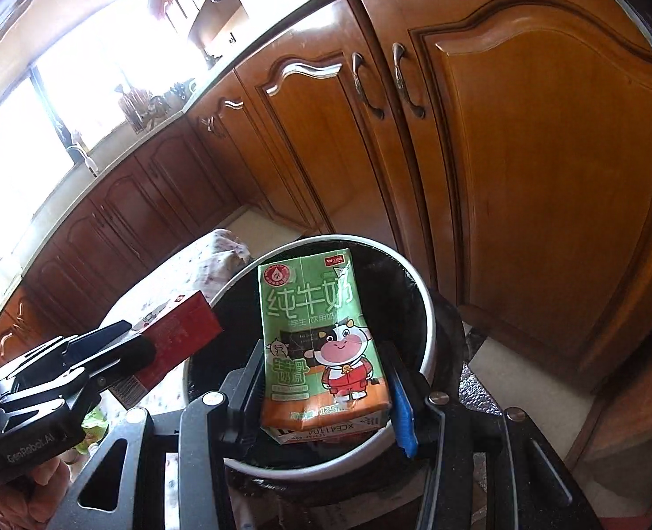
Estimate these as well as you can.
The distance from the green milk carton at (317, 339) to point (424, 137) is 34.9 centimeters.
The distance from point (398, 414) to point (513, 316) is 49.1 centimeters.
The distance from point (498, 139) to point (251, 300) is 33.4 centimeters.
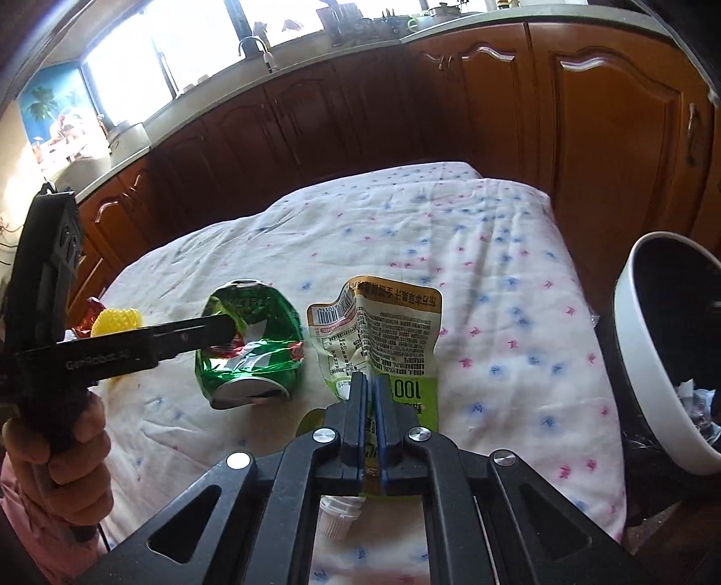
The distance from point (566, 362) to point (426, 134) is 147.2 centimeters.
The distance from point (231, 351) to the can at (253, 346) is 1.5 centimeters.
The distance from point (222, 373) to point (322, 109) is 139.4 centimeters.
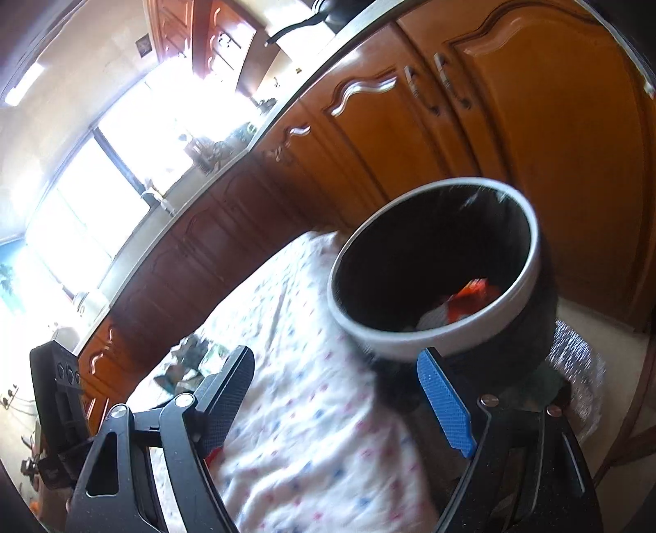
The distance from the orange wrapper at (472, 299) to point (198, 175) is 203.4 centimeters.
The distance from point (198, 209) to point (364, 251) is 142.8 centimeters.
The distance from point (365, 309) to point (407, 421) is 11.8 centimeters.
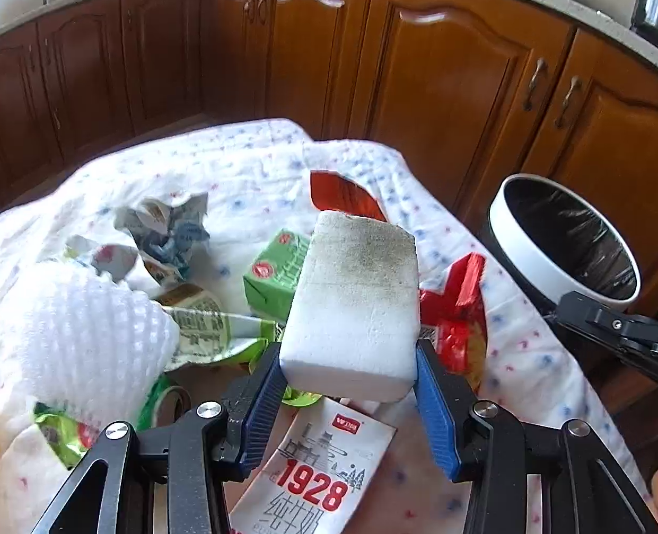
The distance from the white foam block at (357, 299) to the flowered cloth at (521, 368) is 15.4 centimeters.
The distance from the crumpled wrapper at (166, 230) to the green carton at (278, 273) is 7.8 centimeters.
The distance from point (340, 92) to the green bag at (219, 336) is 79.9 centimeters.
